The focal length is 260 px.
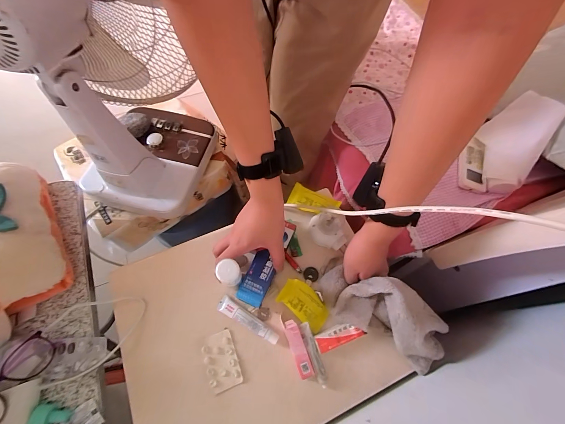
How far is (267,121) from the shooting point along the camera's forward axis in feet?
1.129

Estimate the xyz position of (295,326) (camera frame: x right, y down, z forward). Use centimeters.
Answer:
(2.2, 18.9, 42.9)

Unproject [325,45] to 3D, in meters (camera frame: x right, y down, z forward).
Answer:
(0.065, -0.253, 0.396)

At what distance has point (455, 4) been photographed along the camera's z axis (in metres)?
0.190

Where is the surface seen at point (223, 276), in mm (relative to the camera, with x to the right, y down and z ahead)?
(-80, 86, 349)

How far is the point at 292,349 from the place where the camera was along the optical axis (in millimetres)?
420

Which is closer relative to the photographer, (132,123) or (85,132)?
(85,132)

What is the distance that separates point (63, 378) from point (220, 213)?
55.2 centimetres

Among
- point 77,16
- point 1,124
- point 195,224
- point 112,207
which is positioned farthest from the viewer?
point 1,124

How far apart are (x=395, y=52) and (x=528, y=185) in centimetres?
47.6

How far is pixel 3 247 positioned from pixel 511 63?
0.651 m

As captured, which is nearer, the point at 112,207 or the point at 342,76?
the point at 342,76

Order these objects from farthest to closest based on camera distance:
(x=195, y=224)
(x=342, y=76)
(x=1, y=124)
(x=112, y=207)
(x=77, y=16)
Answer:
(x=1, y=124) → (x=195, y=224) → (x=112, y=207) → (x=342, y=76) → (x=77, y=16)

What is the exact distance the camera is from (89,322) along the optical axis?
438 mm

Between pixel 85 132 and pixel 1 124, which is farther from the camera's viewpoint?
pixel 1 124

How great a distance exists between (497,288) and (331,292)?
1.012 feet

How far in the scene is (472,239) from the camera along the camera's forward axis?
409 millimetres

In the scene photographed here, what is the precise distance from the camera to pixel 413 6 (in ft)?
2.649

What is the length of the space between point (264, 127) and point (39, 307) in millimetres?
483

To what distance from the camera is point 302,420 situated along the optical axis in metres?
0.391

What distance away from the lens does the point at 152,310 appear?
0.460 meters

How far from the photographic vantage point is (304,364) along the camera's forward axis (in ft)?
1.341

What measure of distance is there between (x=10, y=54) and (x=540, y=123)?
78.5cm
